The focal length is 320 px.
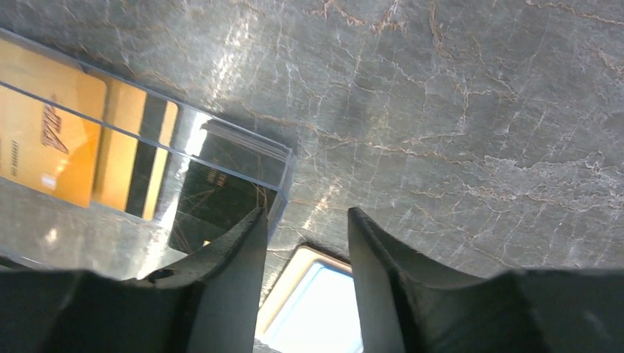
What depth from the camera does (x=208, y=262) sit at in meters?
0.083

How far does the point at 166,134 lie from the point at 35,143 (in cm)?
8.4

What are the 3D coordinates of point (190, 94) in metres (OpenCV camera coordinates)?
(-0.071, -0.050, 0.189)

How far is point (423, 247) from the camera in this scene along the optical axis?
8.76 inches

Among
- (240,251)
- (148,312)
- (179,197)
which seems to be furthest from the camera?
(179,197)

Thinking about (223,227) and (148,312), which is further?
(223,227)

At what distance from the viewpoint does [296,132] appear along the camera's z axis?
0.640ft

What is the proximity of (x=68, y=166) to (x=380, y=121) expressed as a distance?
0.202 m

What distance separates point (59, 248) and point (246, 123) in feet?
0.602

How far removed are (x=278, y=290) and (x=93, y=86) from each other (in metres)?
0.185

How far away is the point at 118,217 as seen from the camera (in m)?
0.227

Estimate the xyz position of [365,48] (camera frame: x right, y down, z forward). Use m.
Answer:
(0.030, -0.071, 0.174)

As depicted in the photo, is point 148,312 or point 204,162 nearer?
point 148,312

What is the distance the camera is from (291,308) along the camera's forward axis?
246 mm

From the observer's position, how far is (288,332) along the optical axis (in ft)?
0.846

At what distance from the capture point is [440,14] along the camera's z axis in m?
0.166

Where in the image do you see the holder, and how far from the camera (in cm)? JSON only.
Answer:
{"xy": [228, 158], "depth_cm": 20.4}

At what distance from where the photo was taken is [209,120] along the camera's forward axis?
195mm
